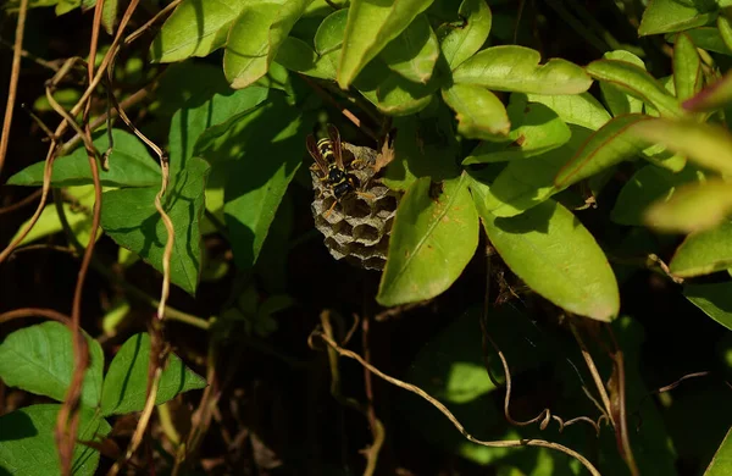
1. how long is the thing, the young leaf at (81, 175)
about 3.8 centimetres
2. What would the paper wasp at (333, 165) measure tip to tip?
about 1.7 centimetres
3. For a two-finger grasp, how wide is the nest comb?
about 2.0 centimetres
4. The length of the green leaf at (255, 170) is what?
about 4.4 centimetres
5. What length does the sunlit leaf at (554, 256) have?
about 4.1 centimetres
